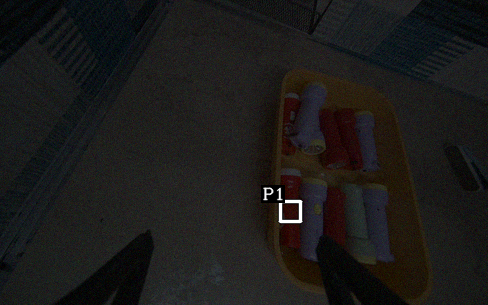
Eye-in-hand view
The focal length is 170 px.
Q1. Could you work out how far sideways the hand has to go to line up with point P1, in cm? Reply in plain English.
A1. The left/right displacement of point P1 relative to the tool tip is 8.6 cm to the right.

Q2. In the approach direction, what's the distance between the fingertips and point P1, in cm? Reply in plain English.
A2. The approach depth from the fingertips to point P1 is about 14.0 cm.

